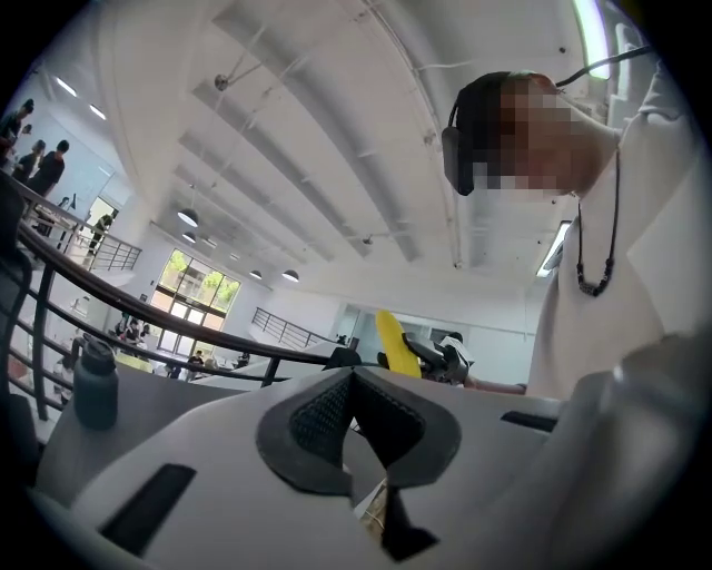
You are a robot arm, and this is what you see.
Query: How much distance separates the camera from the spot located at [394, 342]? [meters]
Result: 0.28
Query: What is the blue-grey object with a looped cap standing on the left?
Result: A water bottle
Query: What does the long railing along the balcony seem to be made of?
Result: The railing seems to be made of metal.
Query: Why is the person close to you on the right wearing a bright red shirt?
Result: The person's shirt isn't red; it is white or a very light colour.
Query: The spot located at [394, 342] to the spot at pixel [376, 160], how far? [meters]
Result: 2.40
